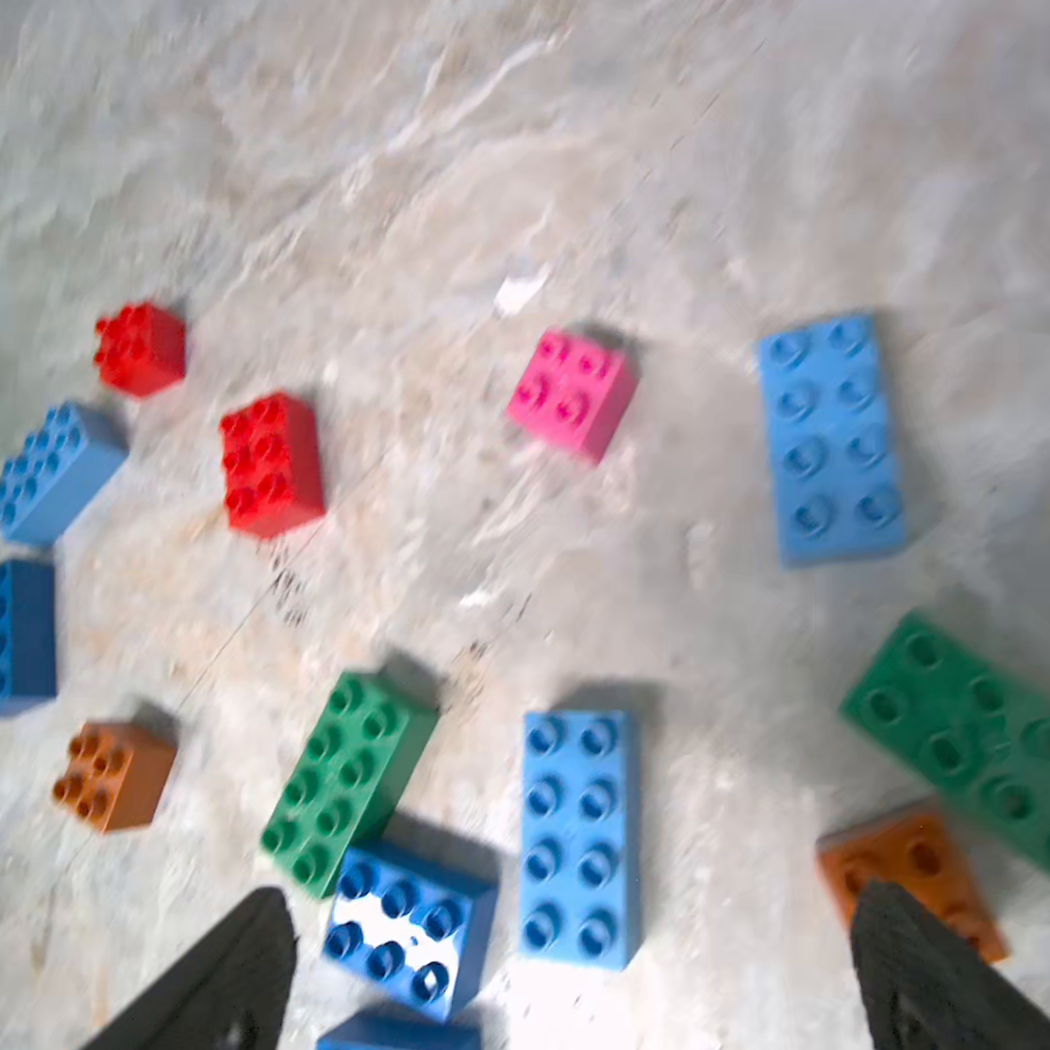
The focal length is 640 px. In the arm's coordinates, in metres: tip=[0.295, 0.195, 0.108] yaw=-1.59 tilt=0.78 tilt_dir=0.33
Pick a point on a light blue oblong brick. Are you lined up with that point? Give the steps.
Light blue oblong brick: at (578, 840)
Going straight down, the gripper lands at: (671, 832)
Offset right in the image ≈ -0.023 m
Offset up in the image ≈ -0.001 m
Image right, in the arm's axes = (cos(yaw), sin(yaw)) = (cos(-1.59), sin(-1.59)) = (-0.019, -1.000)
Image up, in the arm's axes = (-sin(yaw), cos(yaw)) = (1.000, -0.019)
Move = offset right * image right + offset up * image up = -0.023 * (-0.019, -1.000) + (-0.001) * (1.000, -0.019) = (-0.001, 0.023) m
Goal = tip + move = (0.295, 0.195) + (-0.001, 0.023) = (0.294, 0.218) m
Length of the move = sqrt((-0.001)^2 + 0.023^2) = 0.023 m
Lined up (within 0.02 m)? 0.023 >= 0.02, so no
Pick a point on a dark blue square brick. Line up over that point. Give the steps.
Dark blue square brick: at (405, 921)
Going straight down, the gripper lands at: (671, 832)
Offset right in the image ≈ -0.079 m
Offset up in the image ≈ -0.026 m
Image right, in the arm's axes = (cos(yaw), sin(yaw)) = (cos(-1.59), sin(-1.59)) = (-0.019, -1.000)
Image up, in the arm's axes = (-sin(yaw), cos(yaw)) = (1.000, -0.019)
Move = offset right * image right + offset up * image up = -0.079 * (-0.019, -1.000) + (-0.026) * (1.000, -0.019) = (-0.024, 0.079) m
Goal = tip + move = (0.295, 0.195) + (-0.024, 0.079) = (0.271, 0.274) m
Length of the move = sqrt((-0.024)^2 + 0.079^2) = 0.083 m
Lined up before the move (within 0.02 m)? 0.083 >= 0.02, so no
